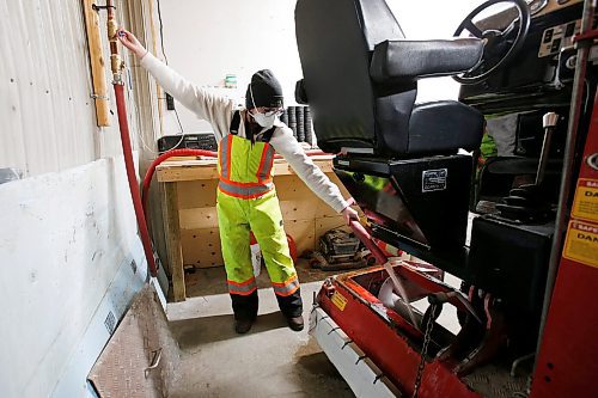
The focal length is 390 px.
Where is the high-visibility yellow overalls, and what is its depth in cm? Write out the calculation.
Pixel: (255, 216)
Endpoints: (236, 111), (255, 314)
Size in the image = √((255 − 236)² + (314 − 111)²) = 204 px
True size ≈ 137.5 cm
Distance from the camera = focal length × true size ÷ size in the image = 390 × 137.5 ÷ 204 = 262.9 cm
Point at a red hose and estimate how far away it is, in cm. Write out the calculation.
Pixel: (133, 178)
Endpoints: (116, 85), (152, 274)
Size in the image = √((152 − 116)² + (274 − 85)²) = 192 px
True size ≈ 110.4 cm
Distance from the camera = focal length × true size ÷ size in the image = 390 × 110.4 ÷ 192 = 224.2 cm
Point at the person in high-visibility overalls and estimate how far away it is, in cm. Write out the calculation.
Pixel: (249, 183)
Endpoints: (129, 32), (297, 329)
Size in the image = √((297 − 129)² + (329 − 32)²) = 341 px
True size ≈ 223.4 cm
Distance from the camera = focal length × true size ÷ size in the image = 390 × 223.4 ÷ 341 = 255.5 cm
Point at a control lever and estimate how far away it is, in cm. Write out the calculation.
Pixel: (532, 193)
Endpoints: (520, 221), (556, 114)
Size in the image = √((556 − 520)² + (221 − 114)²) = 113 px
True size ≈ 41.7 cm
Distance from the camera = focal length × true size ÷ size in the image = 390 × 41.7 ÷ 113 = 143.9 cm
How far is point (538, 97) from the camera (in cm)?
174.9
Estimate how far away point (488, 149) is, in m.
2.08
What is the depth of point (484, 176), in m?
2.06
